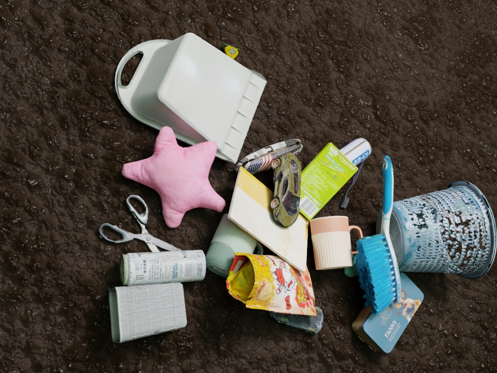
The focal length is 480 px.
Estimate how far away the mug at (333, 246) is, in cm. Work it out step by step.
Opposite edges: (336, 215), (336, 268)
True size ≈ 11.4 cm
Size in the image = 268 − 215 = 53 px
Depth = focal length × true size / size in the image = 480 × 11.4 / 53 = 103.2 cm
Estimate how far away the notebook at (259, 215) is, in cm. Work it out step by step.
Opposite edges: (240, 167), (305, 271)
True size ≈ 24.6 cm
Size in the image = √((305 − 240)² + (271 − 167)²) = 123 px
Depth = focal length × true size / size in the image = 480 × 24.6 / 123 = 96.0 cm
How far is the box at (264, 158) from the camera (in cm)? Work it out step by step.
Opposite edges: (234, 170), (300, 142)
True size ≈ 15.3 cm
Size in the image = √((300 − 234)² + (170 − 142)²) = 72 px
Depth = focal length × true size / size in the image = 480 × 15.3 / 72 = 102.0 cm
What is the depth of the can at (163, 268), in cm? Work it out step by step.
Opposite edges: (120, 270), (205, 264)
True size ≈ 15.6 cm
Size in the image = √((205 − 120)² + (270 − 264)²) = 85 px
Depth = focal length × true size / size in the image = 480 × 15.6 / 85 = 88.1 cm
